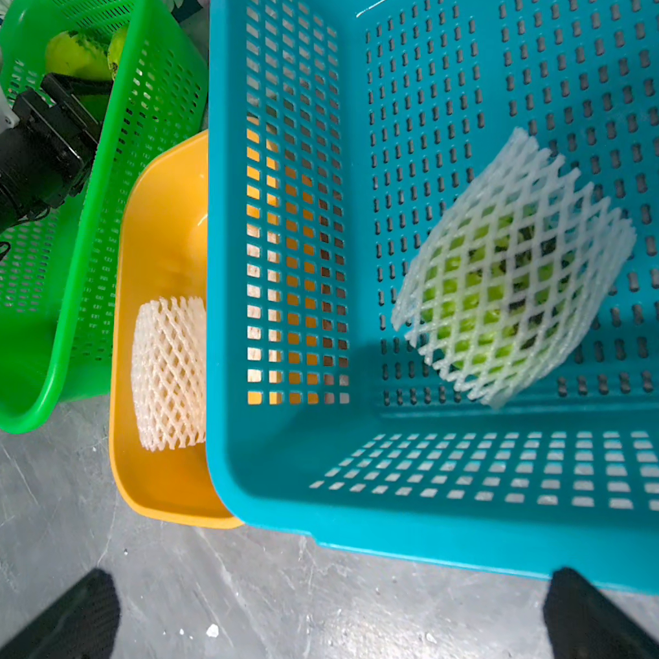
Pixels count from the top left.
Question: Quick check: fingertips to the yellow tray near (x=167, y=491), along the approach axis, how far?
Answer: ~17.4 centimetres

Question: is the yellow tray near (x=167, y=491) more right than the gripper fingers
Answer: no

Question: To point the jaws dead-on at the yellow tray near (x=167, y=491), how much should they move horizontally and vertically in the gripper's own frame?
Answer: 11.1 centimetres left; 14.1 centimetres down

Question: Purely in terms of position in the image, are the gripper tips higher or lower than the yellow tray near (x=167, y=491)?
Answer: lower

